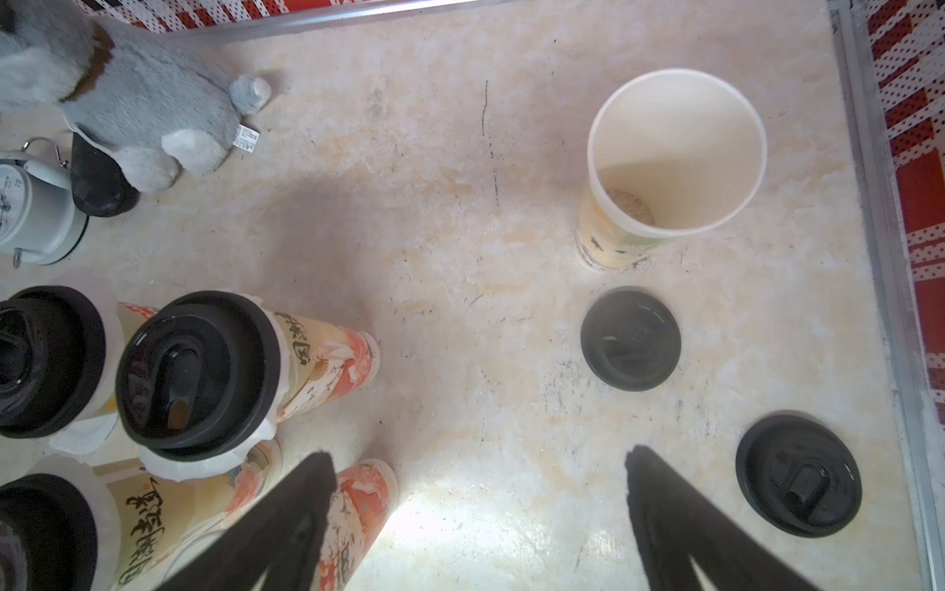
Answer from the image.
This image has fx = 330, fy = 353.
- the black lid at (198, 368) horizontal side vs hand: left
- forward reach from the jaw tips to the black lid at (198, 368) (centimeters): 8.1
